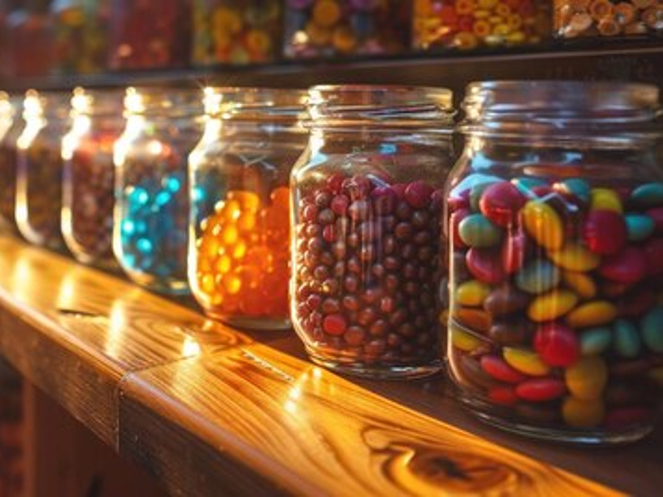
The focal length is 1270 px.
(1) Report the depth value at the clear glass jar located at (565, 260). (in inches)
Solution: 17.6 in.
